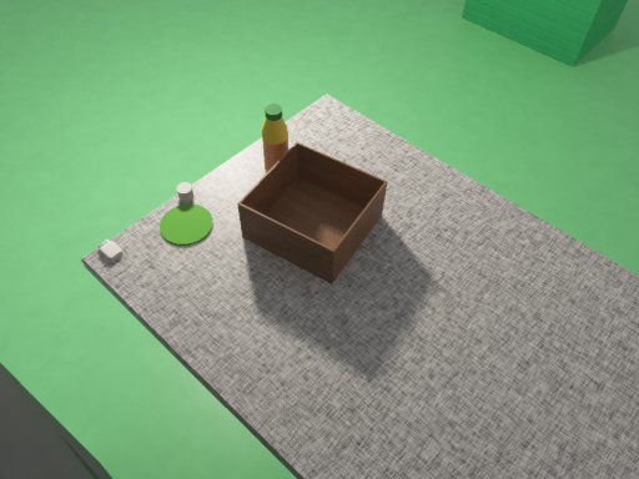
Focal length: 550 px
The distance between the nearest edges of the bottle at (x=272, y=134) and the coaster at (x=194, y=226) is 13.6 centimeters.
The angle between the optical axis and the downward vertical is 38°.
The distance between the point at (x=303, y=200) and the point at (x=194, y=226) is 20.2 centimeters.
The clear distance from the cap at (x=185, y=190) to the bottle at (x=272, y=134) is 14.1 centimeters.
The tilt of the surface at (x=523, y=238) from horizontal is 0°.
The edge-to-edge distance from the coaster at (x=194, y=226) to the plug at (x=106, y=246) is 7.1 centimeters.
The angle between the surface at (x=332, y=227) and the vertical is 90°.
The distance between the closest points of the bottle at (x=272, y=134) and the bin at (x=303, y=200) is 1.9 centimeters.
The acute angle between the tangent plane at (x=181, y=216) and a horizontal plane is 0°.
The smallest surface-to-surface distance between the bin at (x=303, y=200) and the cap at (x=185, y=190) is 13.0 centimeters.
